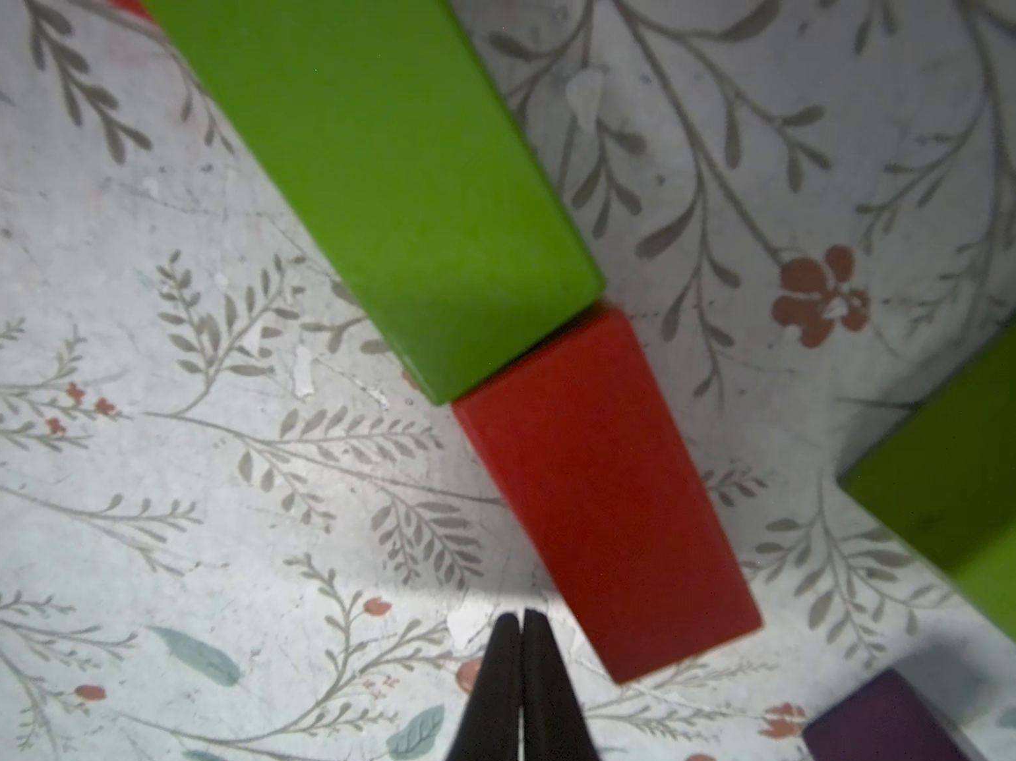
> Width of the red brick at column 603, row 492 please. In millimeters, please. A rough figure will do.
28
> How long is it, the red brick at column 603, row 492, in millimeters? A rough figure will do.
58
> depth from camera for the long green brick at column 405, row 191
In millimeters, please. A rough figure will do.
55
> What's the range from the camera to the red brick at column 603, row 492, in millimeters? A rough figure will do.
69
